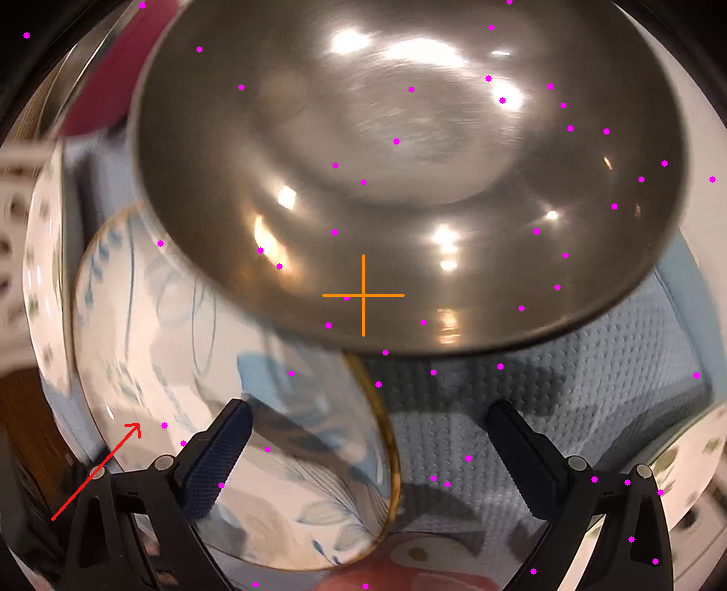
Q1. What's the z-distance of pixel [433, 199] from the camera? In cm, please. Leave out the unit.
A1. 8.1

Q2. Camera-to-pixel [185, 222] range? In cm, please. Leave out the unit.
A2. 7.5

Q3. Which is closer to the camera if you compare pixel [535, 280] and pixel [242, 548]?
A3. pixel [535, 280]

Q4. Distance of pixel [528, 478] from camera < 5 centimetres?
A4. No

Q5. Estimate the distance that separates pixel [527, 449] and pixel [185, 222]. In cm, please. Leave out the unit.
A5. 13.2

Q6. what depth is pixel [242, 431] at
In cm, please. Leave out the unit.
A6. 9.6

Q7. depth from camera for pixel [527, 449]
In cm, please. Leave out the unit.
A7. 7.2

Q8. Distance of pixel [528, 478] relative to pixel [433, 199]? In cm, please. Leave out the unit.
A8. 9.4

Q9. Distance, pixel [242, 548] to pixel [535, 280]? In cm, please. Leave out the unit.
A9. 20.2

